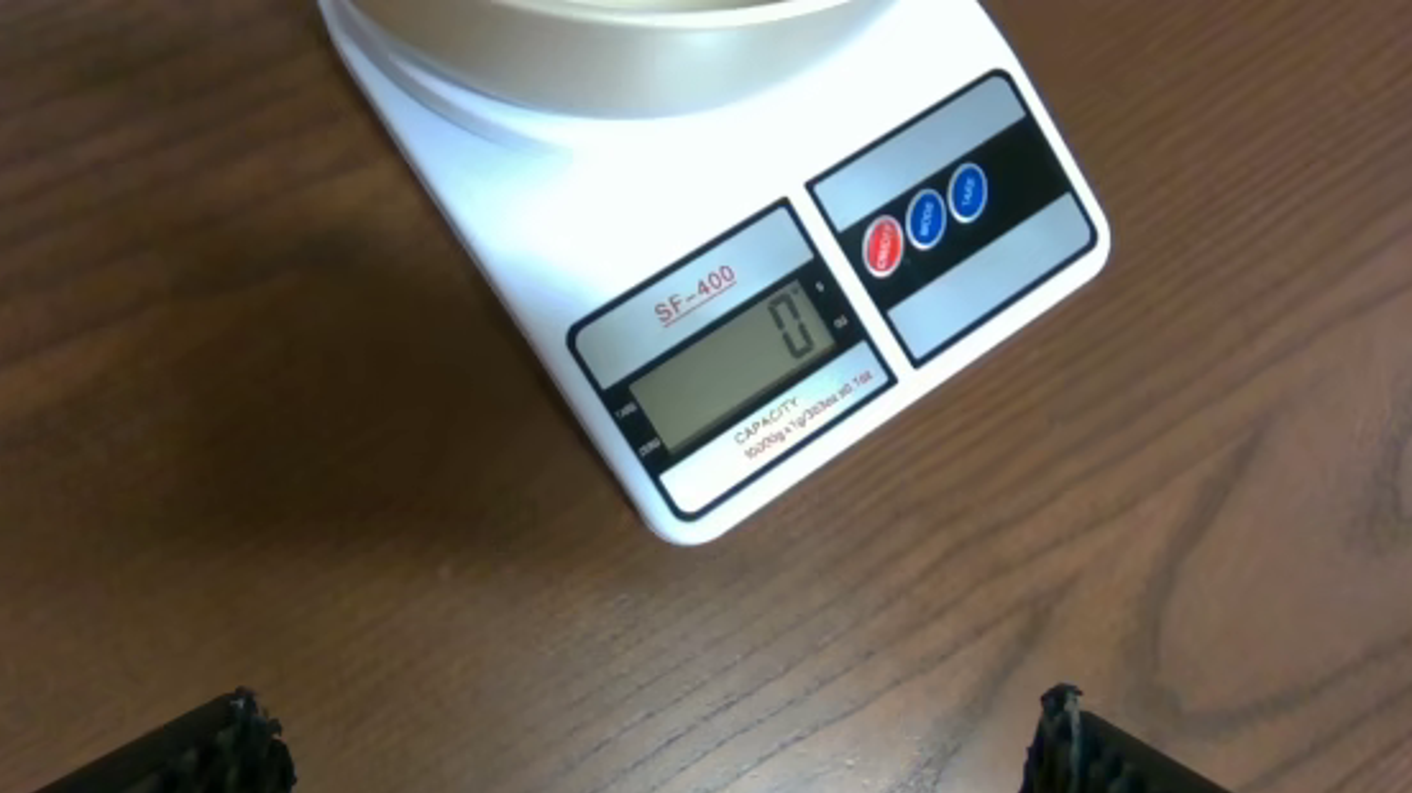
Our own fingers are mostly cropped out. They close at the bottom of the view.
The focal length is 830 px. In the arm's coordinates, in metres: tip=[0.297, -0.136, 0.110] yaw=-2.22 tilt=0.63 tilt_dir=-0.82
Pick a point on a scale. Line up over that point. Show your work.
Scale: pixel (766, 257)
Spot straight below the gripper: (601, 670)
Offset right in the image ≈ 0.037 m
Offset up in the image ≈ 0.102 m
Image right, in the arm's axes = (cos(yaw), sin(yaw)) = (cos(-2.22), sin(-2.22)) = (-0.605, -0.797)
Image up, in the arm's axes = (-sin(yaw), cos(yaw)) = (0.797, -0.605)
Move = offset right · image right + offset up · image up = 0.037 · (-0.605, -0.797) + 0.102 · (0.797, -0.605) = (0.059, -0.091) m
Goal = tip + move = (0.297, -0.136) + (0.059, -0.091) = (0.356, -0.227) m
Distance to move = √(0.059² + (-0.091)²) = 0.108 m
Lined up before moving (within 0.02 m)? 0.108 ≥ 0.02, so no
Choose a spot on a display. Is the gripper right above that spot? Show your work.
Display: pixel (743, 359)
Spot straight below the gripper: (601, 670)
Offset right in the image ≈ 0.033 m
Offset up in the image ≈ 0.076 m
Image right, in the arm's axes = (cos(yaw), sin(yaw)) = (cos(-2.22), sin(-2.22)) = (-0.605, -0.797)
Image up, in the arm's axes = (-sin(yaw), cos(yaw)) = (0.797, -0.605)
Move = offset right · image right + offset up · image up = 0.033 · (-0.605, -0.797) + 0.076 · (0.797, -0.605) = (0.041, -0.072) m
Goal = tip + move = (0.297, -0.136) + (0.041, -0.072) = (0.338, -0.208) m
Distance to move = √(0.041² + (-0.072)²) = 0.083 m
Lined up (within 0.02 m)? 0.083 ≥ 0.02, so no
